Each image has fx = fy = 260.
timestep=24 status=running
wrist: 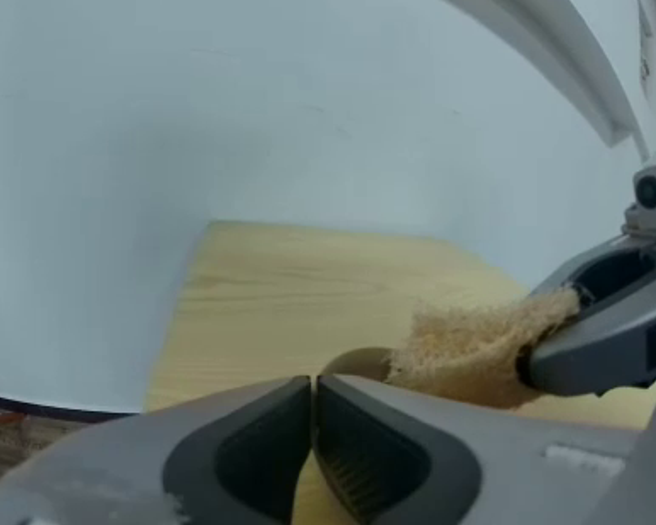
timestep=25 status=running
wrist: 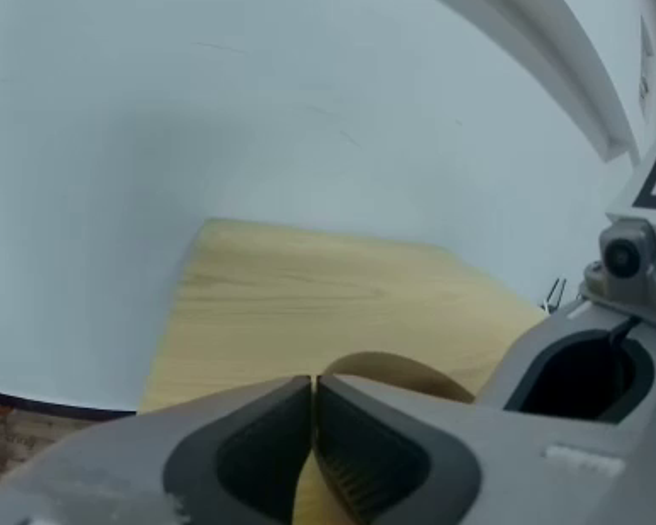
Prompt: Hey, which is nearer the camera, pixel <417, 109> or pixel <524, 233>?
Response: pixel <417, 109>

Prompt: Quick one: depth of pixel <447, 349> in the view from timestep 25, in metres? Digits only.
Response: 0.280

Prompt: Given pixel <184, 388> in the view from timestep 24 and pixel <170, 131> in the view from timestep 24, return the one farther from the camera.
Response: pixel <170, 131> in the view from timestep 24

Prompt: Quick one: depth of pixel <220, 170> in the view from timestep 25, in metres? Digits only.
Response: 0.415

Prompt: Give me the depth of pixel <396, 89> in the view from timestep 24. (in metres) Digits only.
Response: 0.461

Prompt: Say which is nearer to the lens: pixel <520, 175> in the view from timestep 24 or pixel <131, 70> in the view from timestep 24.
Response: pixel <131, 70> in the view from timestep 24

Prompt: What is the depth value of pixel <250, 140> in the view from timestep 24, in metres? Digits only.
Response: 0.413

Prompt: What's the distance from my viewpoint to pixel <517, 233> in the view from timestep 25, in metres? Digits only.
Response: 0.814

